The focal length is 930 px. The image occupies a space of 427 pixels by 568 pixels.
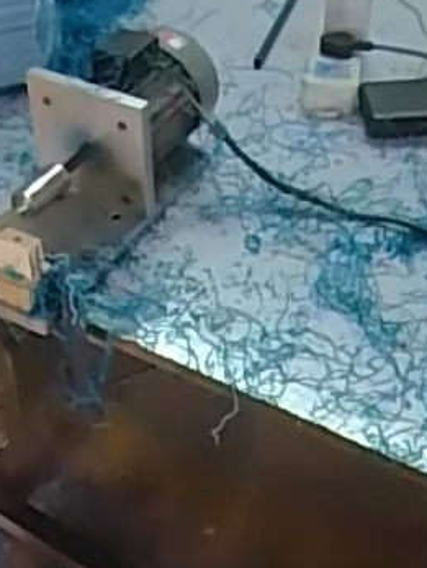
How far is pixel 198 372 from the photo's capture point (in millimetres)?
688

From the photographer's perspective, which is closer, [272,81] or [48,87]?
[48,87]

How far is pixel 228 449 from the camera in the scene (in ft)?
5.199

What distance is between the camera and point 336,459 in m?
1.553

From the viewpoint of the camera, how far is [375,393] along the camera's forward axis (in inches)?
26.17

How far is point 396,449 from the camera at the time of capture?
2.065ft

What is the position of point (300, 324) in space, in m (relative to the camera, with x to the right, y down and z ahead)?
(0.067, 0.031, 0.716)

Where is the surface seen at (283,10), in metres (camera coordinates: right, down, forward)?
(0.083, -0.324, 1.085)

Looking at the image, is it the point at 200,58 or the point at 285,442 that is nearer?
the point at 200,58

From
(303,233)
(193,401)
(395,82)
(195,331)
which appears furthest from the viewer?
(193,401)

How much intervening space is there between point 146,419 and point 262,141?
78.3cm

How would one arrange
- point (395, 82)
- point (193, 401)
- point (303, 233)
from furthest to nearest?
point (193, 401) → point (395, 82) → point (303, 233)

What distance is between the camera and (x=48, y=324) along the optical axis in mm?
719

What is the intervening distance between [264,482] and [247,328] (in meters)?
0.946

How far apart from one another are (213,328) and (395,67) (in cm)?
39.5

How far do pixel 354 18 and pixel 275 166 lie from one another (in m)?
0.197

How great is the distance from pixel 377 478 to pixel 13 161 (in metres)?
0.914

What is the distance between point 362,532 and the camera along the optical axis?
1580 mm

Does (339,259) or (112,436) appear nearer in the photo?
(339,259)

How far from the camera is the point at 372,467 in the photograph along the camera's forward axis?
153.7 cm

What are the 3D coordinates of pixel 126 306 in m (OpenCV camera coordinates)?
(-0.067, 0.018, 0.733)

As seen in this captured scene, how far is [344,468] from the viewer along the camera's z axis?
1560 mm

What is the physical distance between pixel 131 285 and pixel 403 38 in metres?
0.413
